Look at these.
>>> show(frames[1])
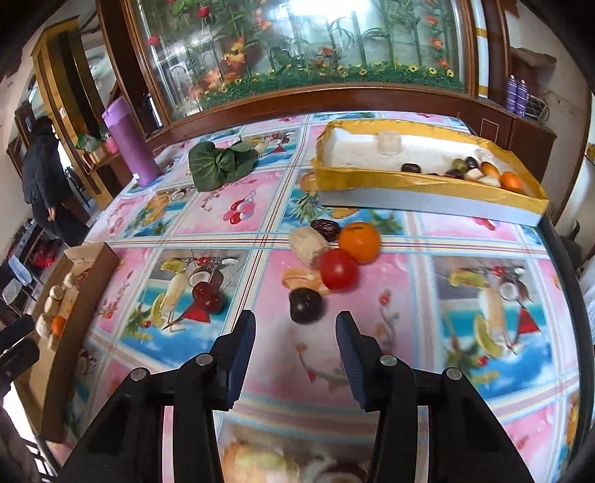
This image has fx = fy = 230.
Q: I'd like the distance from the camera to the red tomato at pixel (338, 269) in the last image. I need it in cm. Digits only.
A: 15.7
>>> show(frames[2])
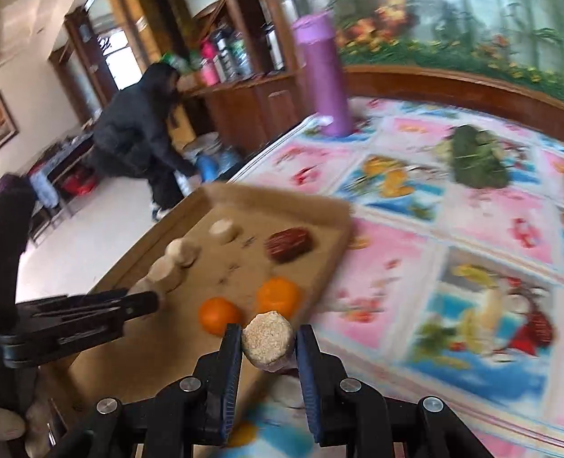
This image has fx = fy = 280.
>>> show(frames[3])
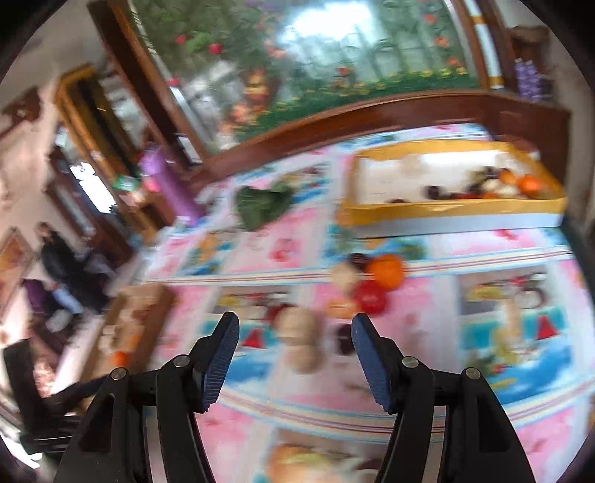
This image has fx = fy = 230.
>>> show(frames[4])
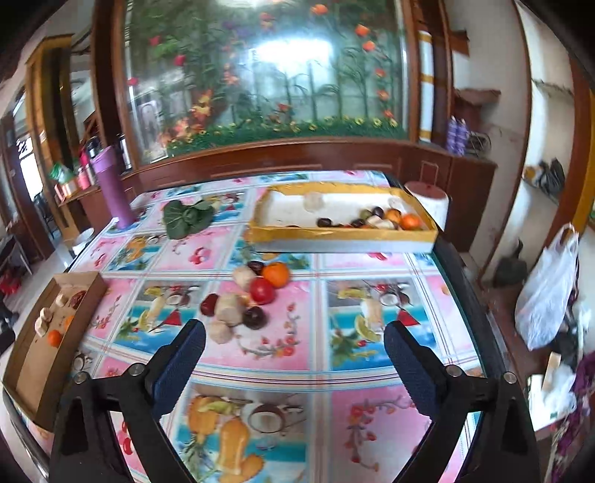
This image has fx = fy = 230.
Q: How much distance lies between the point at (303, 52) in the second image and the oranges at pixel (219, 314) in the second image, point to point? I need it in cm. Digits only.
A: 40.0
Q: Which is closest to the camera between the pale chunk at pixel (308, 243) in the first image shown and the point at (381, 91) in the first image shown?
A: pale chunk at pixel (308, 243) in the first image shown
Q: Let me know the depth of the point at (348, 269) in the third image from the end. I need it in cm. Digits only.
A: 23.6
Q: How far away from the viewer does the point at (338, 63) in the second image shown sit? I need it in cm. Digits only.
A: 37.7
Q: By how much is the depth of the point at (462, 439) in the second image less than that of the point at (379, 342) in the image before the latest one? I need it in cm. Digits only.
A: 3.8
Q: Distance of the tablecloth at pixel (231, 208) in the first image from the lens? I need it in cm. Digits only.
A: 27.1
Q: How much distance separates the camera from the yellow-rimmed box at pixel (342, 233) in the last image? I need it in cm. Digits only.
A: 30.9
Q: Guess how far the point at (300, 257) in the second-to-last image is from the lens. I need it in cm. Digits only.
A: 28.4
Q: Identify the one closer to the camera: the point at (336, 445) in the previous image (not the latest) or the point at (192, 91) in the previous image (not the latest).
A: point at (336, 445) in the previous image (not the latest)
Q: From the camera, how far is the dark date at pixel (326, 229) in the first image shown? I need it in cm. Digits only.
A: 19.5
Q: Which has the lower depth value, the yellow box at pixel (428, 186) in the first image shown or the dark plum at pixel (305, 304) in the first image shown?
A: dark plum
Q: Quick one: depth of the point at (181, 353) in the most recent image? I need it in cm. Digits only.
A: 7.8
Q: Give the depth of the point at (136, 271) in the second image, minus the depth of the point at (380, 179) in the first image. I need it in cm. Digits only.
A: 9.3
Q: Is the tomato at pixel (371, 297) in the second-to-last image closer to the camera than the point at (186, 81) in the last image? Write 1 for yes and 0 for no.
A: 1
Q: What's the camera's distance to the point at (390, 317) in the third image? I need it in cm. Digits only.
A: 18.2
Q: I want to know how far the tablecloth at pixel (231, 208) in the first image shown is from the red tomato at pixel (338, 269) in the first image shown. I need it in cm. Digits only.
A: 17.2
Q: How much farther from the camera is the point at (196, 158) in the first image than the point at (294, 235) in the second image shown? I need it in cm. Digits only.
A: 5.5
